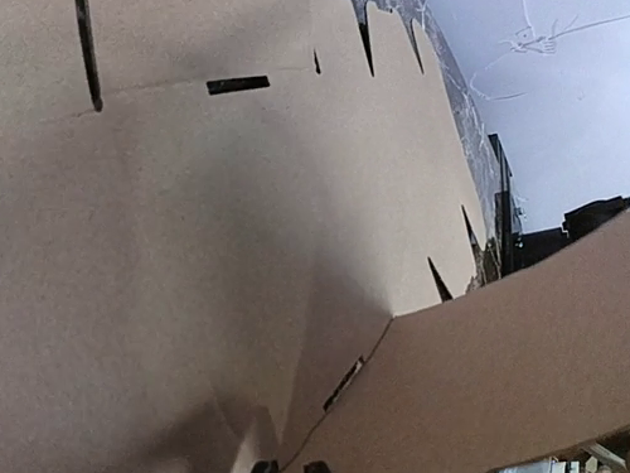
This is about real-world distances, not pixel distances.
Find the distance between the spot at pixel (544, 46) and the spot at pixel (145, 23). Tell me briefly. Straight line: 54.2 cm.
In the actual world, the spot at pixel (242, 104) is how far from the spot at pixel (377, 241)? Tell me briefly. Roughly 8.7 cm in a straight line.
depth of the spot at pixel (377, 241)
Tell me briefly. Looks like 18.7 cm.
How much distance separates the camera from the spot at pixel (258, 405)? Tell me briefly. Somewhere near 11.1 cm.
